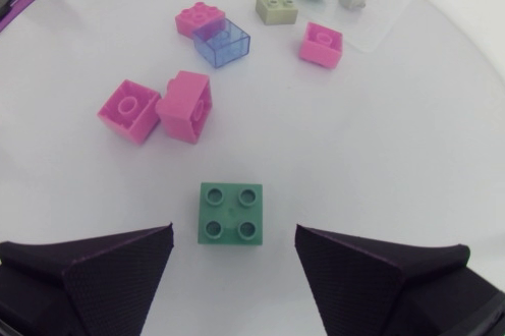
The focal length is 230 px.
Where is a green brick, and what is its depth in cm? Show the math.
Position in the image: (232, 212)
Endpoints: (199, 213), (262, 213)
Apparent span = 262 - 199 = 63 px
Physical span ≈ 3.1 cm
Depth = focal length · physical span / apparent span = 230 · 3.1 / 63 = 11.3 cm
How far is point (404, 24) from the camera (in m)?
0.215
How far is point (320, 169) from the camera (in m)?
0.140
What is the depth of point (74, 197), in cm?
13.0
